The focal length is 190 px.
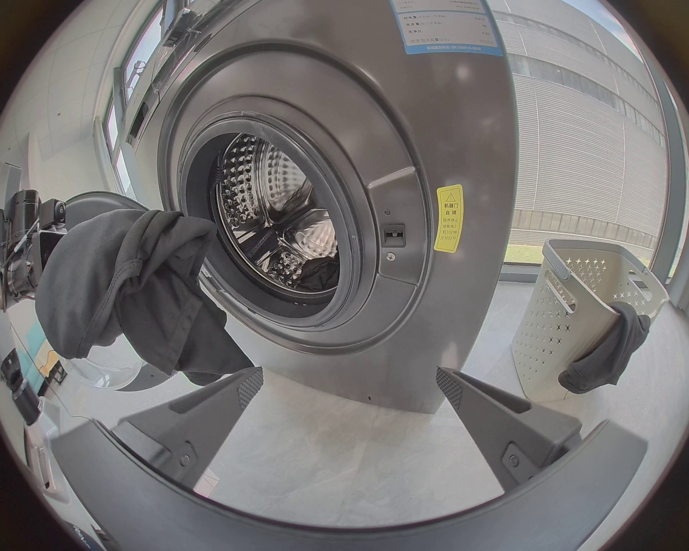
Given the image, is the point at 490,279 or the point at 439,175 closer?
the point at 439,175

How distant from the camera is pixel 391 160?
0.125m

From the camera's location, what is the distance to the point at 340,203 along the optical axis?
161mm

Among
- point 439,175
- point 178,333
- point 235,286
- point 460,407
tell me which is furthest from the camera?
point 235,286

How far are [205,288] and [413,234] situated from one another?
1.452 ft

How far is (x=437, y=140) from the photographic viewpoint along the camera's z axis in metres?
0.102

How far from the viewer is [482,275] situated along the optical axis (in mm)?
143

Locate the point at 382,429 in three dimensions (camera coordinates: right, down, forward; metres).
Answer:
(0.091, 0.385, 0.379)

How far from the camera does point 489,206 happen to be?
11.2 centimetres

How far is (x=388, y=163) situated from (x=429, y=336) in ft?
0.636

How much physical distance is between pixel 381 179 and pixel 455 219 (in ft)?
0.217

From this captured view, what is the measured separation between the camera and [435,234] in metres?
0.141

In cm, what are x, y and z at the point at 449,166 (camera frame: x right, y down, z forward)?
(7.3, -7.6, 10.9)

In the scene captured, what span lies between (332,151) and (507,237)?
16.0 centimetres

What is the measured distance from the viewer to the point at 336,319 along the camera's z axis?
26.4 centimetres

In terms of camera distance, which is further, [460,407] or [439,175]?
[439,175]

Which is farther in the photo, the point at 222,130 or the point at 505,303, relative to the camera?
the point at 505,303

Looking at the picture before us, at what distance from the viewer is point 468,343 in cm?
19.5

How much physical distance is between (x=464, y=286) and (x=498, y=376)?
19.52 inches

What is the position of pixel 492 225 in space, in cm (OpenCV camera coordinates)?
(11.3, -3.9, 11.8)

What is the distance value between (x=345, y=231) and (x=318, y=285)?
9.92 inches

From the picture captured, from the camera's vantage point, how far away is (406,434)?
355 millimetres

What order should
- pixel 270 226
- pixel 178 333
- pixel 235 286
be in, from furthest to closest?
pixel 270 226 > pixel 235 286 > pixel 178 333
